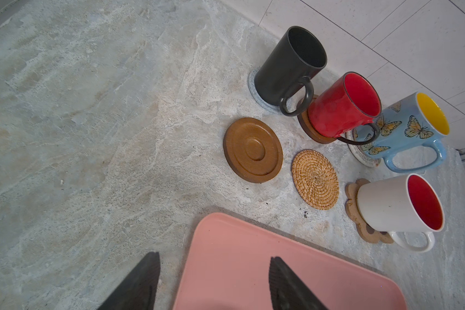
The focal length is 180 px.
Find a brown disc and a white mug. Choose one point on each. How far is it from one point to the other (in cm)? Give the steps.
Brown disc: pixel (251, 142), depth ≈ 32.2 cm
White mug: pixel (399, 203), depth ≈ 29.1 cm
Gap across the image ≈ 24.6 cm
Depth gap = 32.2 - 29.1 = 3.1 cm
Straight-line distance = √(gap across the image² + depth gap²) = √(24.6² + 3.1²) = 24.8 cm
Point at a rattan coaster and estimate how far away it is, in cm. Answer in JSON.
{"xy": [315, 178], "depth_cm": 34.7}
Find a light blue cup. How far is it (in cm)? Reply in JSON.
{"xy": [412, 123], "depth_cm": 32.7}
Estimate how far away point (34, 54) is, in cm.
25.6
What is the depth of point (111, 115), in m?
0.263
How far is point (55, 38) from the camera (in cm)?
27.4
